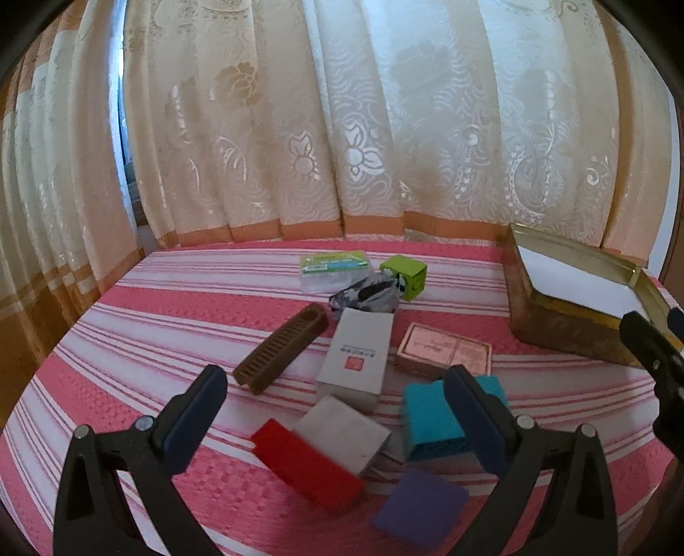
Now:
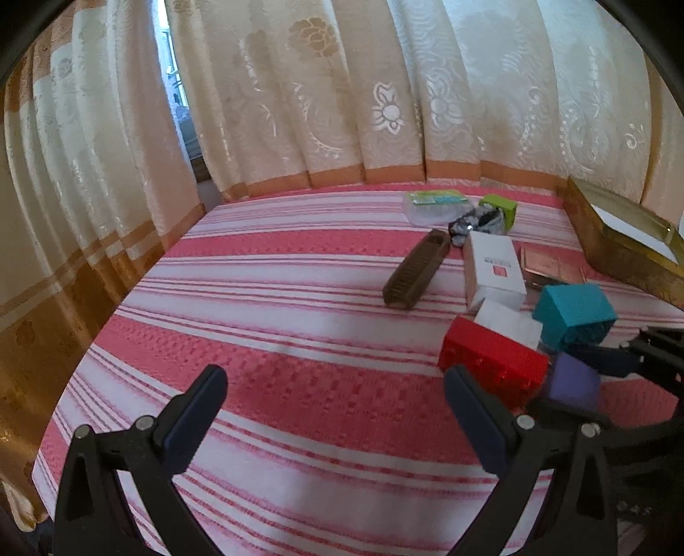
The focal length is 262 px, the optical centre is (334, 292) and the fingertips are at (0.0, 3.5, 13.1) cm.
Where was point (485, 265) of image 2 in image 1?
[339, 355]
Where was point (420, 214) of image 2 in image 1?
[311, 281]
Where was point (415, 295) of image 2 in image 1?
[265, 379]
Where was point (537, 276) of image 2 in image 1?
[415, 363]
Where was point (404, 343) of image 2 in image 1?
[241, 428]
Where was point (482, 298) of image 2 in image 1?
[323, 394]
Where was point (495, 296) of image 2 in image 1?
[339, 393]
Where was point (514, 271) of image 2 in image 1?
[374, 363]
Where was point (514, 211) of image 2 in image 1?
[422, 275]
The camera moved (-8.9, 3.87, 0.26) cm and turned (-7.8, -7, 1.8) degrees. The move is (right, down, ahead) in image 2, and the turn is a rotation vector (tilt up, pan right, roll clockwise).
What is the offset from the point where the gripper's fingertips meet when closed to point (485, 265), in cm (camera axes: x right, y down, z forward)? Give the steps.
Same point in image 1: (339, 355)
Lens distortion: too large to triangulate
Depth by eye ≈ 17.3 cm
Right of the camera ≈ 11.4 cm
Down from the camera ≈ -2.1 cm
From the fingertips = (right, down, depth) − fingertips = (11.4, -2.1, 17.3) − (0.0, 3.5, 13.1) = (11.4, -5.6, 4.2) cm
Between the fingers? no
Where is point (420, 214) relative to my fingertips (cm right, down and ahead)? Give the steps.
Same point in image 1: (311, 281)
Lens distortion: too large to triangulate
Depth by eye ≈ 26.9 cm
Right of the camera ≈ 9.5 cm
Down from the camera ≈ -8.6 cm
From the fingertips = (right, down, depth) − fingertips = (9.5, -8.6, 26.9) − (0.0, 3.5, 13.1) = (9.5, -12.1, 13.8) cm
Between the fingers? no
